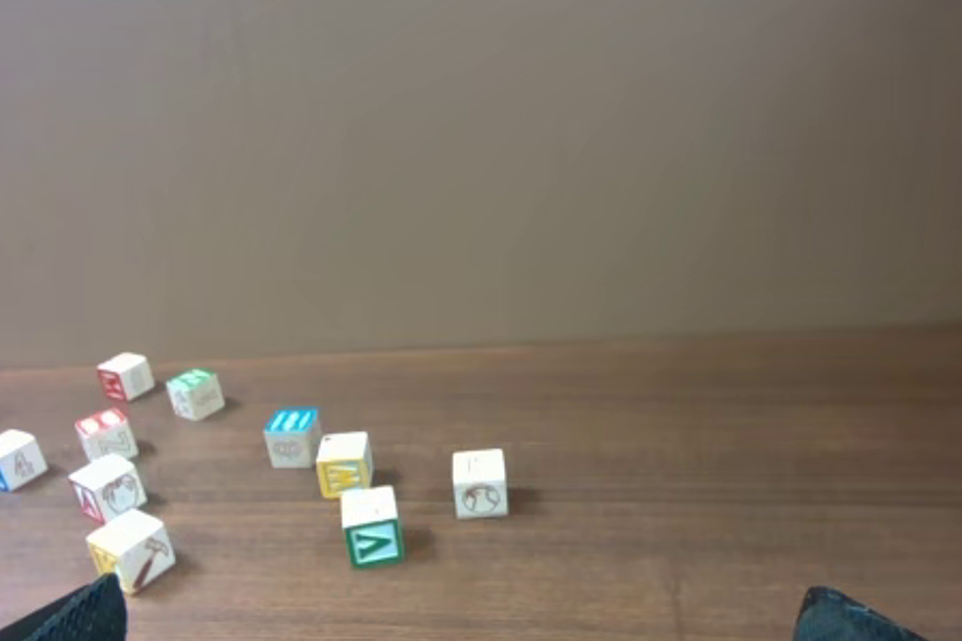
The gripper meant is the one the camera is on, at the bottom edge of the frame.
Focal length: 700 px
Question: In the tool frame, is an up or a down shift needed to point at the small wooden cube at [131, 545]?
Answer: down

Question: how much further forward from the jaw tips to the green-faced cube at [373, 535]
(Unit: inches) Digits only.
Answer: 9.0

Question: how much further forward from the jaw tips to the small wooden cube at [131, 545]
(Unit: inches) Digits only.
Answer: 8.7

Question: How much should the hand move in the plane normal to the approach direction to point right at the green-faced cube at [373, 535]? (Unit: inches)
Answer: left: 1.9, then down: 6.5

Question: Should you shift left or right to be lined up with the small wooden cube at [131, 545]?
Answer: left

